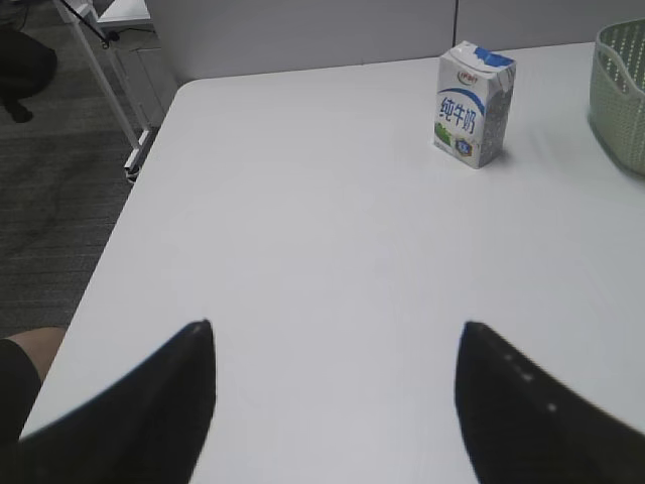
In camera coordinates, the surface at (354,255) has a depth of 0.437 meters.
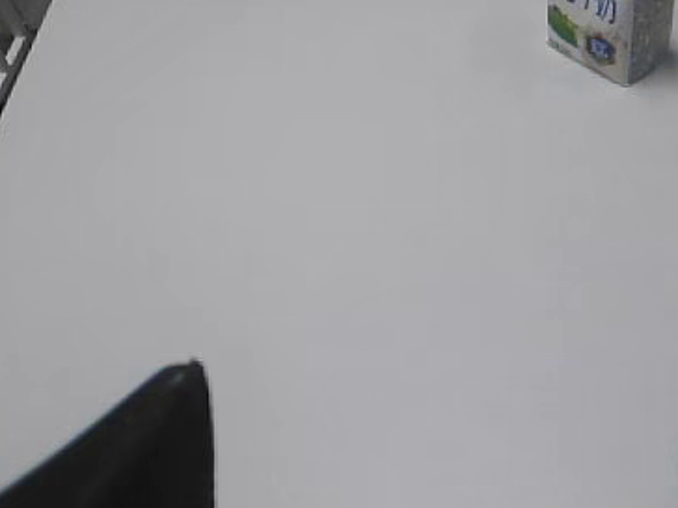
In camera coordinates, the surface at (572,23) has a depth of 0.484 meters.
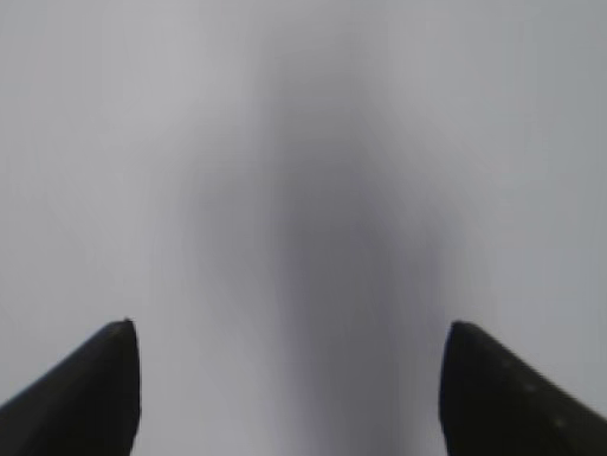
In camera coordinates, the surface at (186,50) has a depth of 0.248 meters.
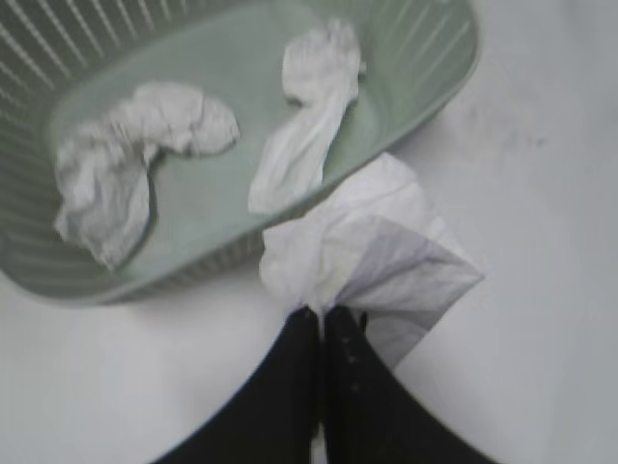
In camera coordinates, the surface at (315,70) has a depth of 0.276 meters.
